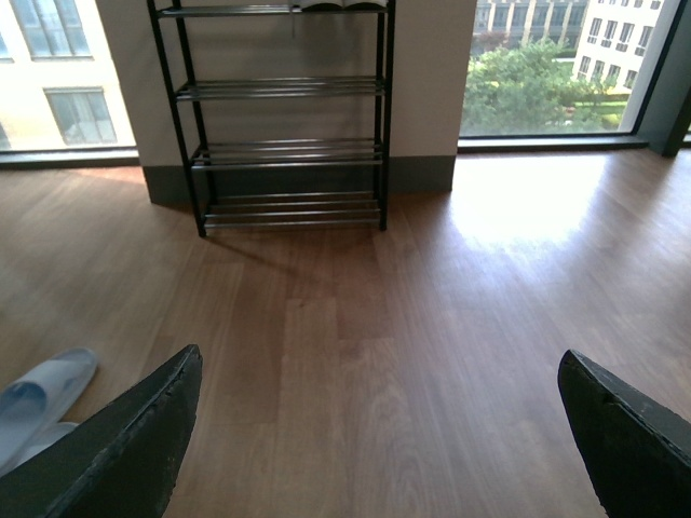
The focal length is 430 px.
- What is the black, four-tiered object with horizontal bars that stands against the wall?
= It is a rack with several shelves.
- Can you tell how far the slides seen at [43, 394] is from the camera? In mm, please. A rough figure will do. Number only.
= 667
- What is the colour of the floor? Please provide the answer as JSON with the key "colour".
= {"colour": "brown"}
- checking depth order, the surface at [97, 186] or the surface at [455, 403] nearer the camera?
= surface at [455, 403]
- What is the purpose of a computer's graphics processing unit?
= A graphics processing unit performs many calculations in parallel, chiefly to render images and video.
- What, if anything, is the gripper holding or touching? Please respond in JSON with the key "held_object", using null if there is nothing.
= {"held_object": null}
